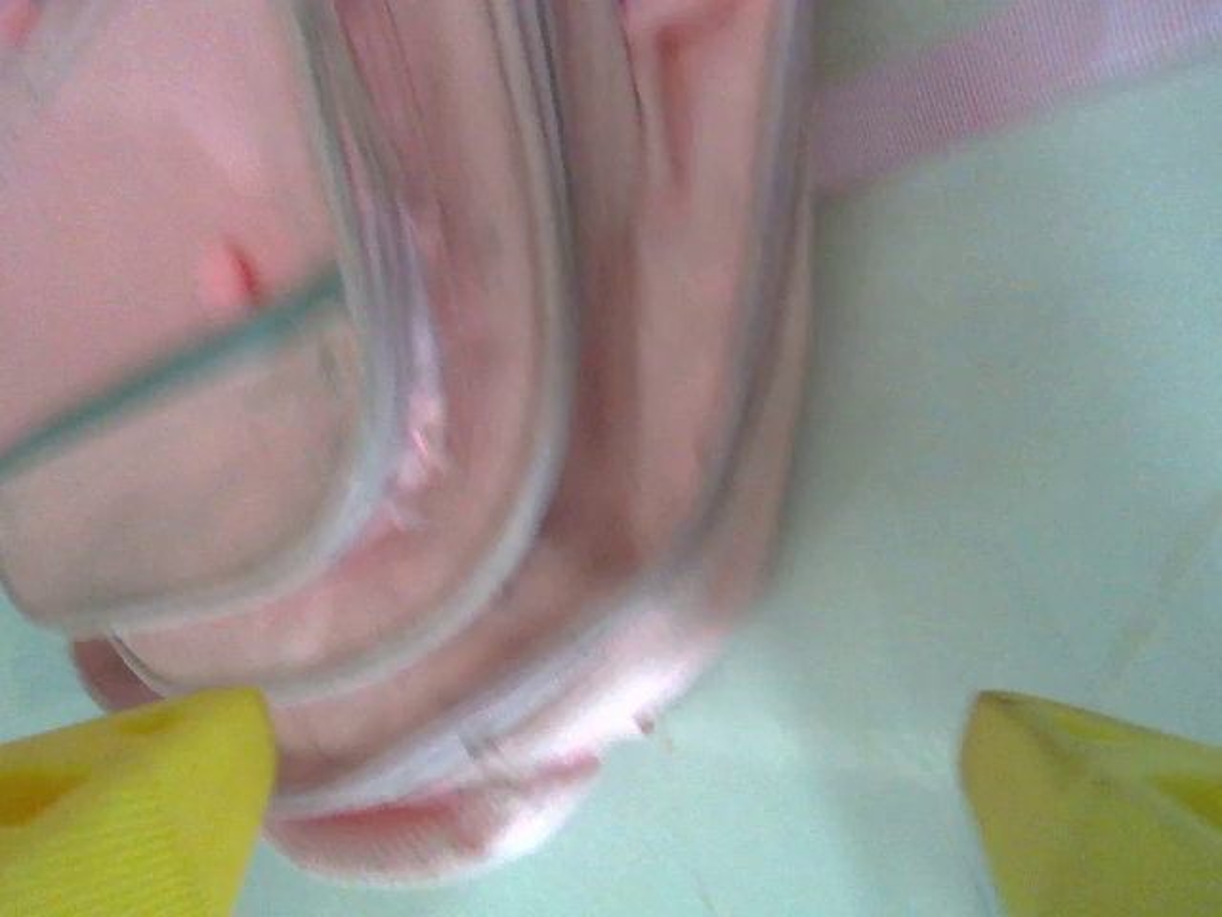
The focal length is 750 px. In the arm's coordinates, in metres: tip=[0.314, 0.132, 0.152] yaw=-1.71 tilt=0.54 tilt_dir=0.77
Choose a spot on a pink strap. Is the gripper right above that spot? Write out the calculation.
Pink strap: at (1037, 52)
Going straight down, the gripper lands at: (818, 513)
Offset right in the image ≈ 0.048 m
Offset up in the image ≈ 0.118 m
Image right, in the arm's axes = (cos(yaw), sin(yaw)) = (cos(-1.71), sin(-1.71)) = (-0.139, -0.990)
Image up, in the arm's axes = (-sin(yaw), cos(yaw)) = (0.990, -0.139)
Move = offset right × image right + offset up × image up = 0.048 × (-0.139, -0.990) + 0.118 × (0.990, -0.139) = (0.110, -0.064) m
Goal = tip + move = (0.314, 0.132) + (0.110, -0.064) = (0.424, 0.068) m
Distance to move = √(0.110² + (-0.064)²) = 0.127 m
Lined up (within 0.02 m)? 0.127 ≥ 0.02, so no
